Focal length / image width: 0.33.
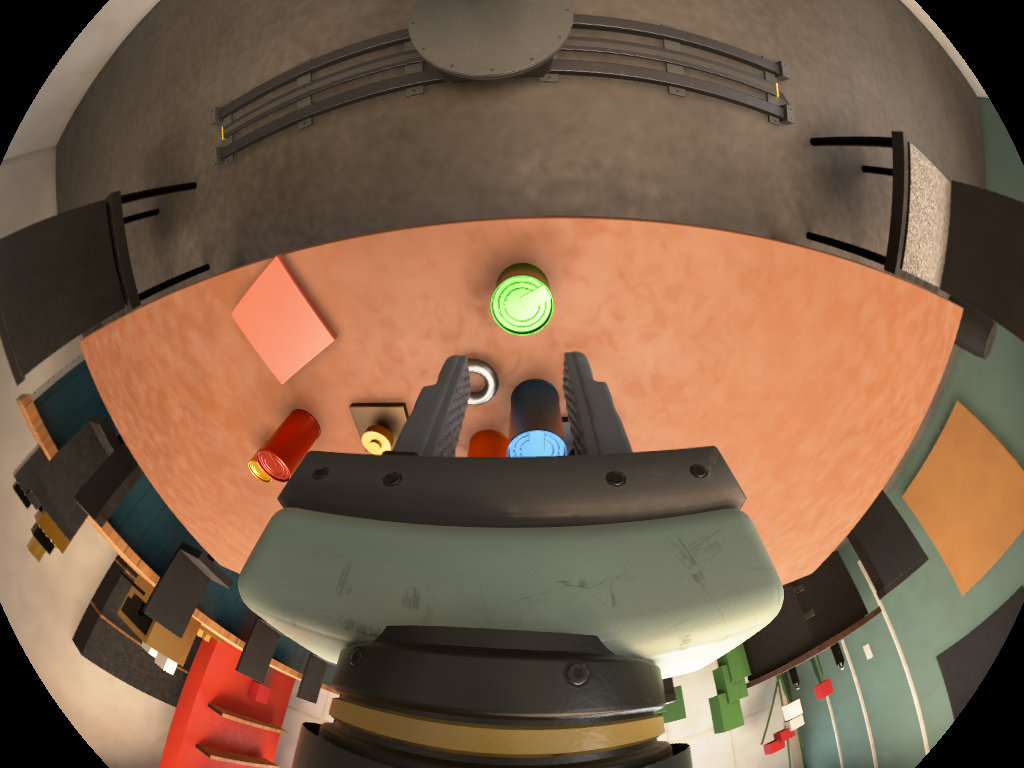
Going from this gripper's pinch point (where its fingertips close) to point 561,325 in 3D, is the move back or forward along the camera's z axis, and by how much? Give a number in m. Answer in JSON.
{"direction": "forward", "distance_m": 0.184}

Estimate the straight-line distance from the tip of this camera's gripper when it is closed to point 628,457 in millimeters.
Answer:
96

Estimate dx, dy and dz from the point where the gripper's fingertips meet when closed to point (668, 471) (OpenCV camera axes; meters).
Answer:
(0.034, 0.026, -0.095)

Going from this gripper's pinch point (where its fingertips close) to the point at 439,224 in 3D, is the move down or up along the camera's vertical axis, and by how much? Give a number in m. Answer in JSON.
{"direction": "up", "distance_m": 0.150}

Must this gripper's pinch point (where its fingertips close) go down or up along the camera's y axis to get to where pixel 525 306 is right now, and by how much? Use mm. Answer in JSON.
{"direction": "up", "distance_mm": 59}

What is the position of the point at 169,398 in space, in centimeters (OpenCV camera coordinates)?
(-70.8, 3.0, 43.3)

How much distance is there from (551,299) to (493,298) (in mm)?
49

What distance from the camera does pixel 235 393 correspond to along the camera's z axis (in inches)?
16.29

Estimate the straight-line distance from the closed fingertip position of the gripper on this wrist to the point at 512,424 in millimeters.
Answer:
174

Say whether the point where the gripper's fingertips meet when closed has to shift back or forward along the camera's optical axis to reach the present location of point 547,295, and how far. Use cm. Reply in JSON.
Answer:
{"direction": "forward", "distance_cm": 10.8}

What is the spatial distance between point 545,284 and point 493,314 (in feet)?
0.166

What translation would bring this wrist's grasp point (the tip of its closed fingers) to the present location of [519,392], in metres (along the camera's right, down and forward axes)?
(0.006, 0.016, 0.206)

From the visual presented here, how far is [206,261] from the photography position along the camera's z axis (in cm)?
100.0

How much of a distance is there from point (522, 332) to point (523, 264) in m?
0.073

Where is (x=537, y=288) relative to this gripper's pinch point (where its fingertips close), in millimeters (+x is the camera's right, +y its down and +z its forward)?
(19, -73, 105)

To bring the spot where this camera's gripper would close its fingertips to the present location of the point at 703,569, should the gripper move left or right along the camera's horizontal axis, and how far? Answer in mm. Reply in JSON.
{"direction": "right", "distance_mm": 32}

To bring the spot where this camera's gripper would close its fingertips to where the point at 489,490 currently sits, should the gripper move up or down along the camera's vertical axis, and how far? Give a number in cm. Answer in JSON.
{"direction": "down", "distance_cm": 2.9}

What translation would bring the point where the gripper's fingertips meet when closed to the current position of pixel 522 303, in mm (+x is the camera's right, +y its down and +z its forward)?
(7, -61, 112)

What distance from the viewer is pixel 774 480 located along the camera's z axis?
47.0cm

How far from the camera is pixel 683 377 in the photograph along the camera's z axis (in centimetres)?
37.2
